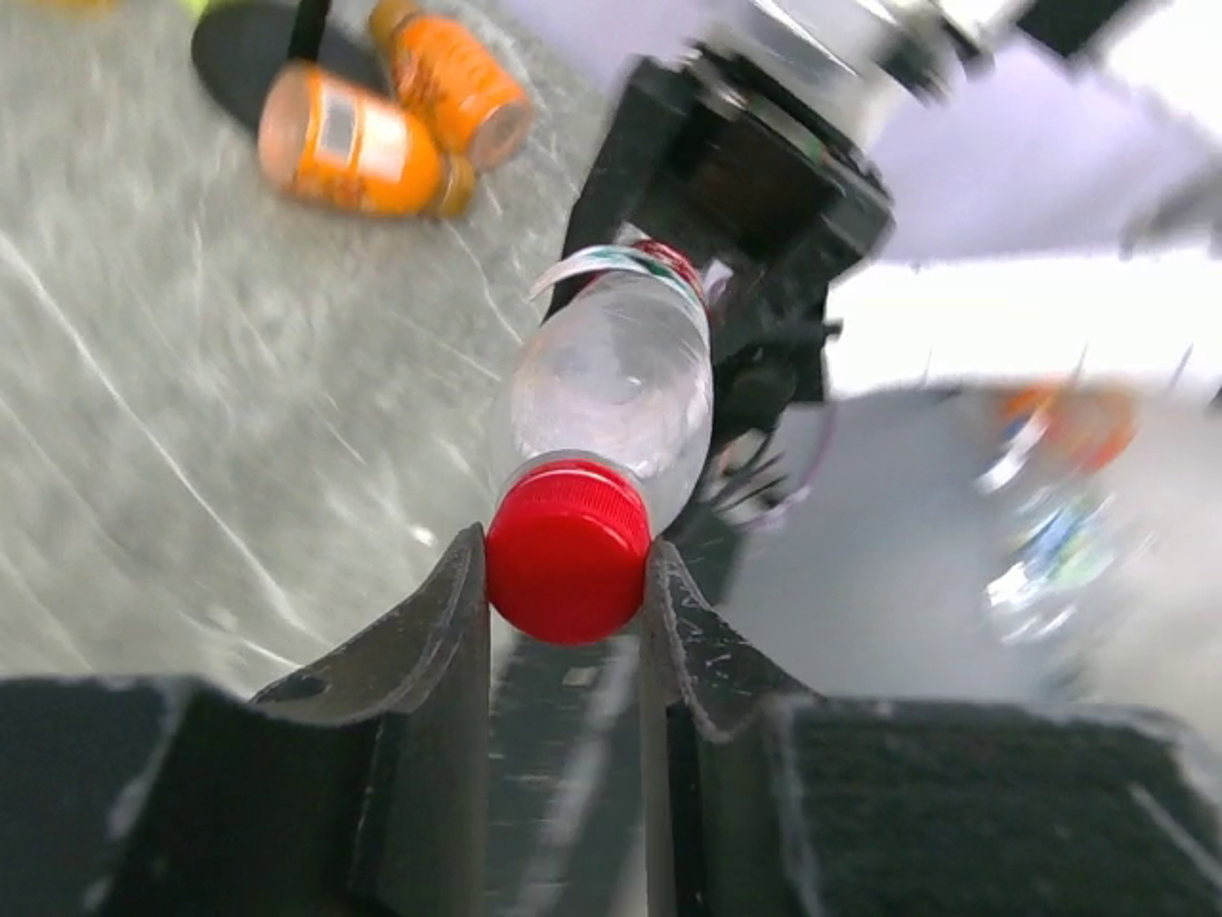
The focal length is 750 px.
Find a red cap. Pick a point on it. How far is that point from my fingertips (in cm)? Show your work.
Where the fingertips would meet: at (578, 552), depth: about 14.9 cm
Red cap: at (569, 539), depth: about 13.0 cm
Forward = object depth - fingertip depth = 13.0 - 14.9 = -1.9 cm
Right of the fingertips: about -0.1 cm
Down from the fingertips: about -0.4 cm
Total distance = sqrt(forward^2 + right^2 + down^2) = sqrt((-1.9)^2 + (-0.1)^2 + (-0.4)^2) = 1.9 cm
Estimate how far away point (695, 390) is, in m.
0.19
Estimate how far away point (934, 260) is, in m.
0.71
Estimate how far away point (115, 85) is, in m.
0.41
